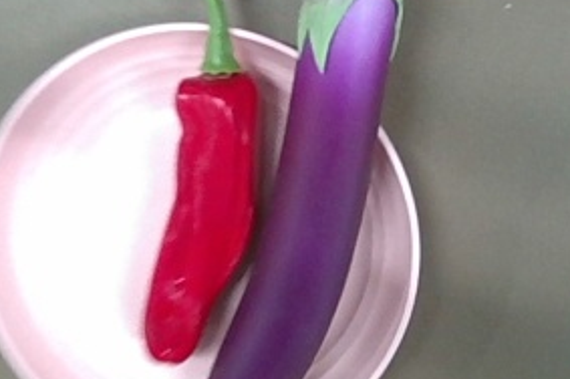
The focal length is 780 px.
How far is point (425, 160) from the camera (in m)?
0.353
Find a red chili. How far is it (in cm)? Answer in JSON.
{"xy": [218, 103], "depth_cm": 31.2}
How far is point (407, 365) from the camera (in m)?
0.366
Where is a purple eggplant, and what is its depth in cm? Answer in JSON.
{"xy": [347, 33], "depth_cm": 27.3}
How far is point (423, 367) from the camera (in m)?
0.365
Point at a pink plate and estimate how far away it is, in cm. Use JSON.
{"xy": [75, 186], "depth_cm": 36.1}
